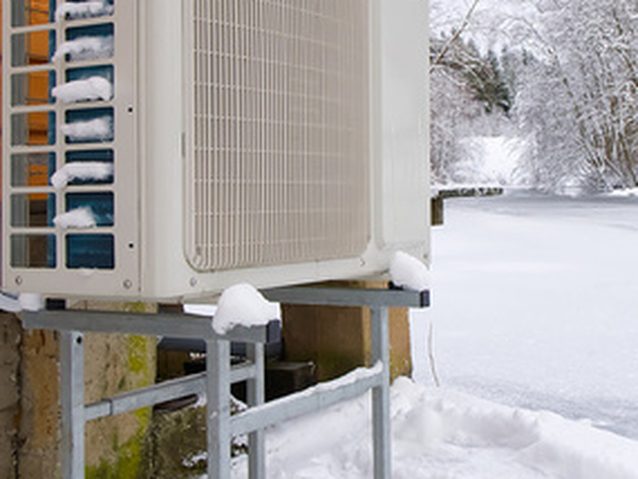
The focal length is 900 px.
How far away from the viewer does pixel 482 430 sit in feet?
8.94

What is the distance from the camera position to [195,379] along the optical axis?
1789 millimetres

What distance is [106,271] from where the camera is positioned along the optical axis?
1386mm

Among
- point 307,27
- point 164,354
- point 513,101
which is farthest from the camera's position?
point 513,101

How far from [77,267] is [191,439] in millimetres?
1261

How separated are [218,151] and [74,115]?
0.23 m

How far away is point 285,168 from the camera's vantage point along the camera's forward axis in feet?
5.04

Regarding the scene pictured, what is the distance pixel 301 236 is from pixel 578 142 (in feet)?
59.1

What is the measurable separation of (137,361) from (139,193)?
47.2 inches

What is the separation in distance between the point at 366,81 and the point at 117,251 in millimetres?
611

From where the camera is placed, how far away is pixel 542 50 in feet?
60.7

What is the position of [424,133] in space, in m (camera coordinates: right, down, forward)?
(0.23, -0.24, 1.97)

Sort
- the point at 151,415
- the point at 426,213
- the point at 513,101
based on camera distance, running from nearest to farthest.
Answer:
the point at 426,213 → the point at 151,415 → the point at 513,101

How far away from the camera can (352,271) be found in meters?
1.72

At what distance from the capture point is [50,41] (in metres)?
1.56

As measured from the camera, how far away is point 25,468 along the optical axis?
7.51 ft

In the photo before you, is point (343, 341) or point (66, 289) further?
point (343, 341)

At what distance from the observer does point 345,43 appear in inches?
65.6

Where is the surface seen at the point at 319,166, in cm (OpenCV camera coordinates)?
(0, -13, 162)

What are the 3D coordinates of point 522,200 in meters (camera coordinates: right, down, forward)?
(3.55, -0.68, 15.34)

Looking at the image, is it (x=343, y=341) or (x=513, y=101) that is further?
(x=513, y=101)

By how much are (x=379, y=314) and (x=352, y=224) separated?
320 mm
